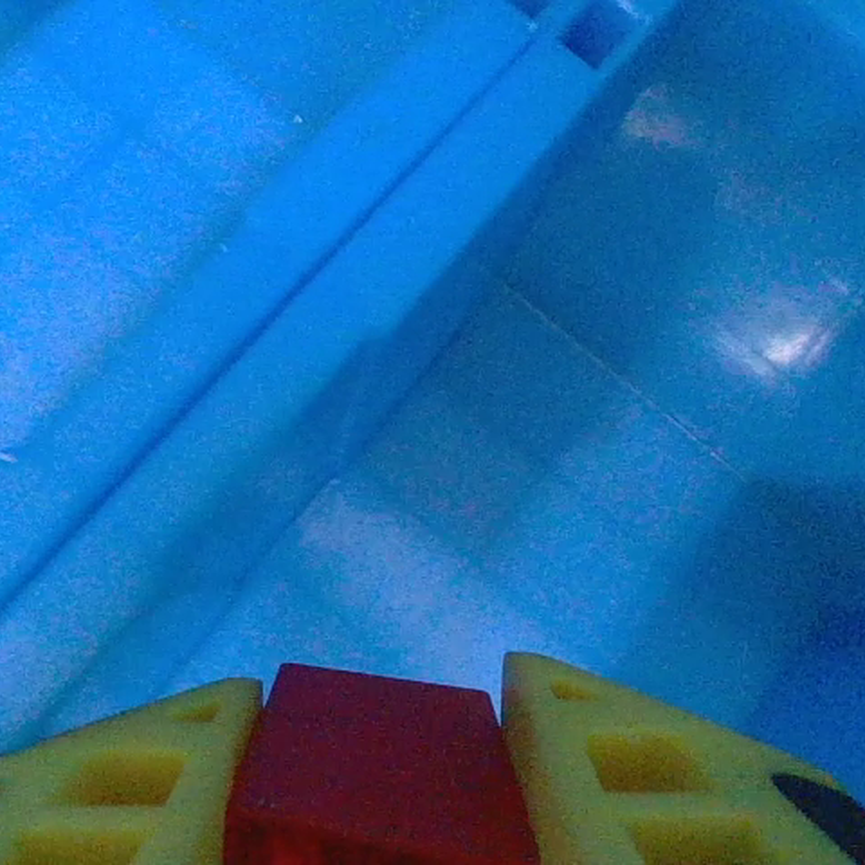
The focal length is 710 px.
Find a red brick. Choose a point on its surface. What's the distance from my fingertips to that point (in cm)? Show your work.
Where the fingertips would meet: pixel (370, 701), depth ≈ 9.3 cm
Red brick: pixel (373, 759), depth ≈ 7.5 cm
Forward = object depth - fingertip depth = 7.5 - 9.3 = -1.8 cm
Right of the fingertips ≈ 0.0 cm
Down from the fingertips ≈ -0.1 cm
Distance = √(forward² + right² + down²) = √((-1.8)² + 0.0² + (-0.1)²) = 1.8 cm
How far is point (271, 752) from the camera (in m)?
0.075
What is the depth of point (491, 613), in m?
0.183
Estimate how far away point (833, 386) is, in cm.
14.7
